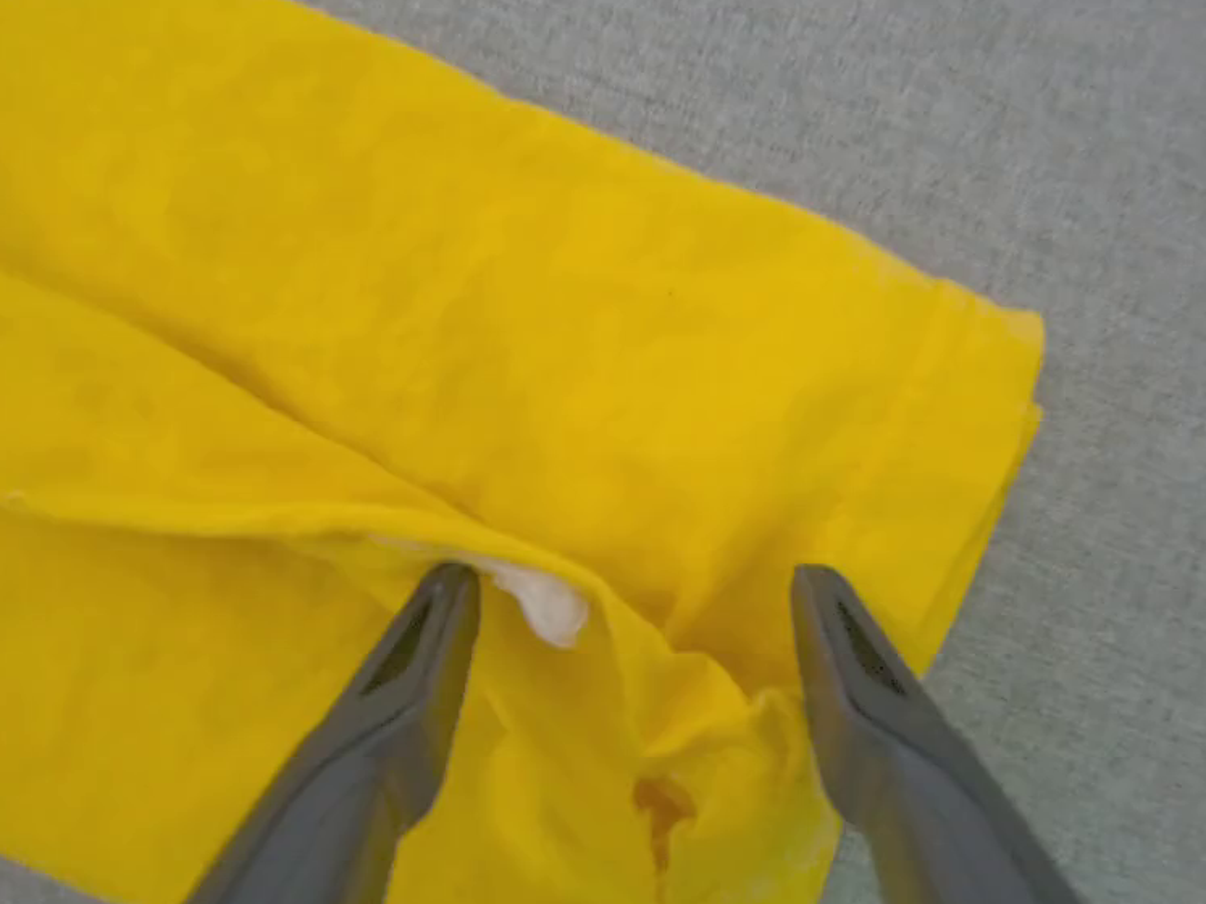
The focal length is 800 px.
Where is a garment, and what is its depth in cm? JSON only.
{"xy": [147, 322], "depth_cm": 11.7}
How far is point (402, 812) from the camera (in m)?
0.079
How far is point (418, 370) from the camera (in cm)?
11.7
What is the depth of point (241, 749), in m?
0.115
